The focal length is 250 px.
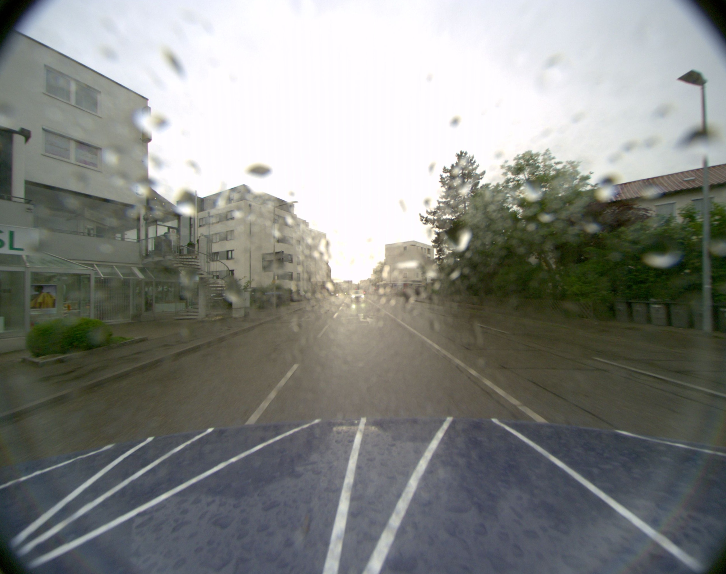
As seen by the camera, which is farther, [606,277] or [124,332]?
[606,277]

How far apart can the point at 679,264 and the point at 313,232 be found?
67.5m

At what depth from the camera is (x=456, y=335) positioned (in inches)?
347

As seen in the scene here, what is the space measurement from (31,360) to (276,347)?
6.18 meters

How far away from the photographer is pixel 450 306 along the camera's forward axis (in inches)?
925

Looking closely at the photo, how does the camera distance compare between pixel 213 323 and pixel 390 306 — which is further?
pixel 390 306

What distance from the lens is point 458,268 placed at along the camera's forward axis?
83.4 ft

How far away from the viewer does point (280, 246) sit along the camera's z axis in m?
39.0

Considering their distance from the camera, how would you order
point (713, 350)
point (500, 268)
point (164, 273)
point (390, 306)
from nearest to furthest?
1. point (713, 350)
2. point (164, 273)
3. point (500, 268)
4. point (390, 306)

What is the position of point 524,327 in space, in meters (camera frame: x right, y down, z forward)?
(6.93, 1.65, 11.06)

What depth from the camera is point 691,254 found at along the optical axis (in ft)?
31.8

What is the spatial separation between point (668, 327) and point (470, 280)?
51.9 feet

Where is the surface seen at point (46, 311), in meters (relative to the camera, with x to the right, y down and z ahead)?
(-10.12, 0.69, 8.10)

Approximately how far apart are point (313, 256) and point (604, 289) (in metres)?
64.4

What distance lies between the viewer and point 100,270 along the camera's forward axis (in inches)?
523

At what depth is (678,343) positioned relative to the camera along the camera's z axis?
779cm

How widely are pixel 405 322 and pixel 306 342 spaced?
217 inches

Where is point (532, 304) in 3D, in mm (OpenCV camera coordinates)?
(10163, 905, 15453)

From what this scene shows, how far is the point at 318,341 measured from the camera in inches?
325

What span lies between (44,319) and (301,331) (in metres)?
9.43

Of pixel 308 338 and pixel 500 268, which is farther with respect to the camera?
pixel 500 268

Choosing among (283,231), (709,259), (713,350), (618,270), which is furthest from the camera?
(283,231)

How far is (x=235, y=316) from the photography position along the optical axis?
1351 centimetres
